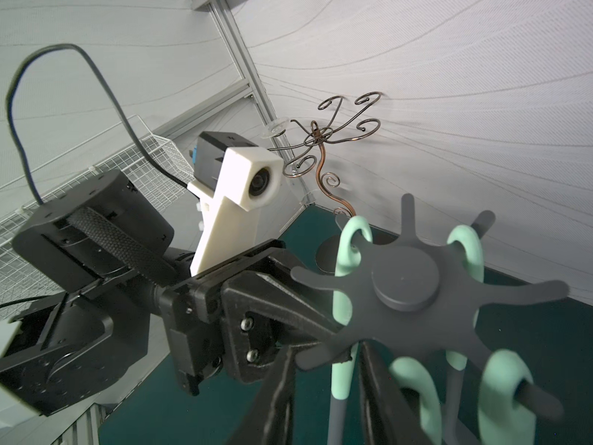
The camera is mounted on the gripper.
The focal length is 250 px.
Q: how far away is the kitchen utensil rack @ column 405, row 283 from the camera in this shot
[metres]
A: It's roughly 0.106 metres from the lens.
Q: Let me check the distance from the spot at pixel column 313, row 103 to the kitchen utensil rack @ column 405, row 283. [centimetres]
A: roughly 52.5 centimetres
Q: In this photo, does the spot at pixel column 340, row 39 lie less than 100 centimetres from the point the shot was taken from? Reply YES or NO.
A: YES.
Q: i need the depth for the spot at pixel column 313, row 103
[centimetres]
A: Its depth is about 55.4 centimetres.
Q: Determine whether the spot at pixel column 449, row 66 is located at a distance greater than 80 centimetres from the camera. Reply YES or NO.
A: NO.
